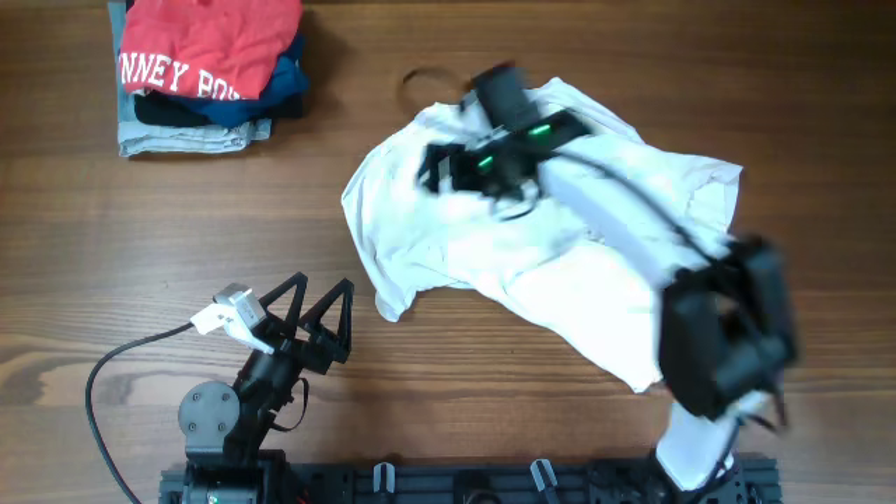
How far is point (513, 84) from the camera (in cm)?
66.2
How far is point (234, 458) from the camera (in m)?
0.602
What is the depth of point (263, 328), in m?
0.694
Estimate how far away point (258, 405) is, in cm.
66.2
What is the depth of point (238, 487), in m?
0.627
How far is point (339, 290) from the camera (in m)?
0.693
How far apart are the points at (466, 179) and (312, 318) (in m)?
0.250
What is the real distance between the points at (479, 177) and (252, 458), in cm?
39.2
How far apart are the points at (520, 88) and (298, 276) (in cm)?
34.0
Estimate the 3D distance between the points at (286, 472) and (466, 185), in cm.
38.5
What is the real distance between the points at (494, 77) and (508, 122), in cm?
4.8
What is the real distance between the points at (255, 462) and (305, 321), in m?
0.149
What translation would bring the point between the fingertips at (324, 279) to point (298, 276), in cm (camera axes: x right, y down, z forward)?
-3.6, -0.2, 3.0
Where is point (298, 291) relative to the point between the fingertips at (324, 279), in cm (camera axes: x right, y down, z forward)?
-3.7, 1.7, 3.2
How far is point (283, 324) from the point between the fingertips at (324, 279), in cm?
7.9
